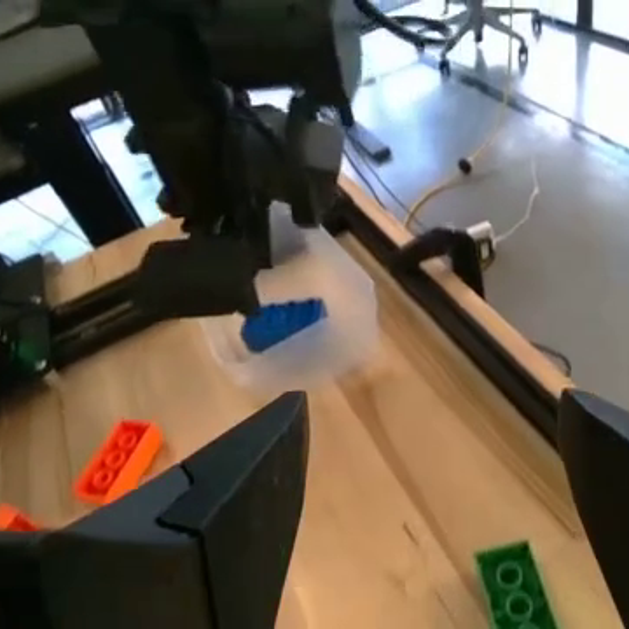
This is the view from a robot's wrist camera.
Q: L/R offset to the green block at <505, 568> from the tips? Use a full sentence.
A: The left/right gap between the gripper fingers and the green block at <505, 568> measures 5.3 cm right.
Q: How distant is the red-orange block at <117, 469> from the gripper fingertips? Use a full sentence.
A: The distance from the fingertips to the red-orange block at <117, 469> is 37.8 cm.
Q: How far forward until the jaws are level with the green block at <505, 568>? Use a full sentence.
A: Along where the gripper points, the separation between its tips and the green block at <505, 568> is 14.3 cm.
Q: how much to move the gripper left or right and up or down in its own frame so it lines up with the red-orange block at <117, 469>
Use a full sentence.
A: To line the gripper up with the red-orange block at <117, 469> in its own frame, it should move 20.8 cm left and 19.3 cm down.
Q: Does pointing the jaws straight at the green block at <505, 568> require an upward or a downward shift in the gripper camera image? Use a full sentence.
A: In this camera frame, the fingers aim at the green block at <505, 568> once they move down.
